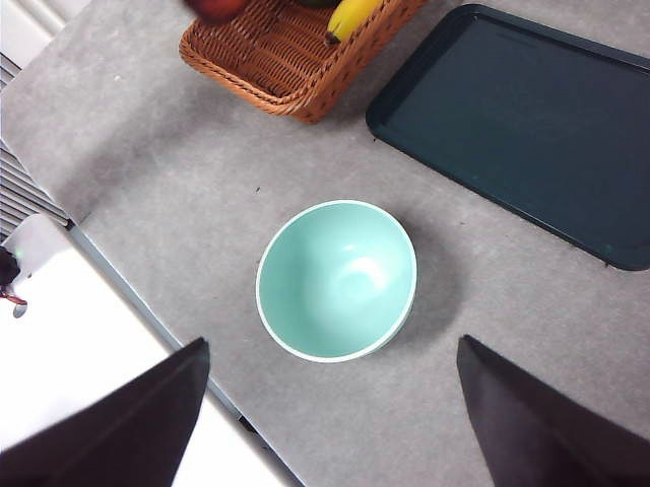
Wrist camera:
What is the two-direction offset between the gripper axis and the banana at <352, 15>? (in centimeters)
Right: 2 centimeters and up: 11 centimeters.
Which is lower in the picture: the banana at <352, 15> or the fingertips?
The fingertips.
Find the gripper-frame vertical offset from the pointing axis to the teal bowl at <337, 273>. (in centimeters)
Down: 9 centimeters.
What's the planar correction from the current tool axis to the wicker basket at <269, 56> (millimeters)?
Left: 69 millimeters and up: 80 millimeters.
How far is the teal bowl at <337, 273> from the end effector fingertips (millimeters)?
About 260 millimeters.
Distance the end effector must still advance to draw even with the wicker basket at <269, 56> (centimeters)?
About 43 centimeters.
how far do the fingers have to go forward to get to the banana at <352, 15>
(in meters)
About 0.36 meters.
